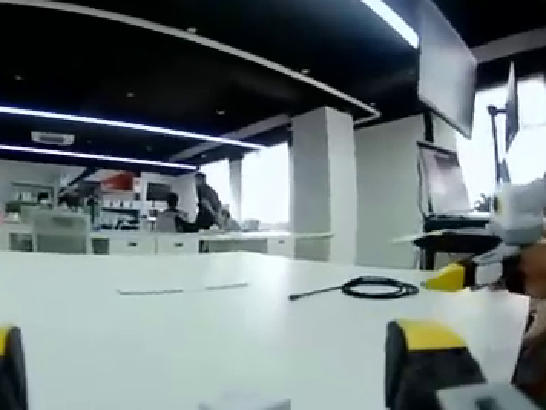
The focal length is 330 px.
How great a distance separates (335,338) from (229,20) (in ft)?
10.50

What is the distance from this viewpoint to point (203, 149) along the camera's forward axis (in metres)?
6.32

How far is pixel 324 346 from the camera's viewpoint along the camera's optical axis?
1.134 feet

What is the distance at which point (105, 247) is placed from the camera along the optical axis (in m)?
2.30

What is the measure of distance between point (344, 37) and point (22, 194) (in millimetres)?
6095

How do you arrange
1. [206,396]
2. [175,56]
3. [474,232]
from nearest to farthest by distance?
[206,396] → [474,232] → [175,56]

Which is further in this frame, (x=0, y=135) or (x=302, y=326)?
(x=0, y=135)

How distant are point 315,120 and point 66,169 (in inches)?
186.74

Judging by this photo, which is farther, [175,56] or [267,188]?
[267,188]

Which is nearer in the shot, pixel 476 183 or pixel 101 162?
pixel 476 183

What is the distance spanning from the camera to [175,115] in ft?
16.61

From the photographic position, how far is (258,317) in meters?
0.47

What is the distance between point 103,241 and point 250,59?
2.46m

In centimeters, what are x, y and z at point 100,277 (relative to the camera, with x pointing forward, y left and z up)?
(66.4, 39.4, -17.7)

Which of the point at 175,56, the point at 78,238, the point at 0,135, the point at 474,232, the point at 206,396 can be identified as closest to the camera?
the point at 206,396

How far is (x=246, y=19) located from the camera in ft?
9.34

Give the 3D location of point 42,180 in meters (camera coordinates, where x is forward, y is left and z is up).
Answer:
(5.045, 4.392, 0.418)

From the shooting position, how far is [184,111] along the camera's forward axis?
490.9 centimetres

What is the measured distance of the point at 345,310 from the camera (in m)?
0.50

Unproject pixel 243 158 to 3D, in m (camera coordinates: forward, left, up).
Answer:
(6.510, 0.601, 0.933)

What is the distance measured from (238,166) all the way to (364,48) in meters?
3.66

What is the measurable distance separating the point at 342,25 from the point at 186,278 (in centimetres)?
325.2

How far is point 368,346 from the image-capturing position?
33.9 centimetres
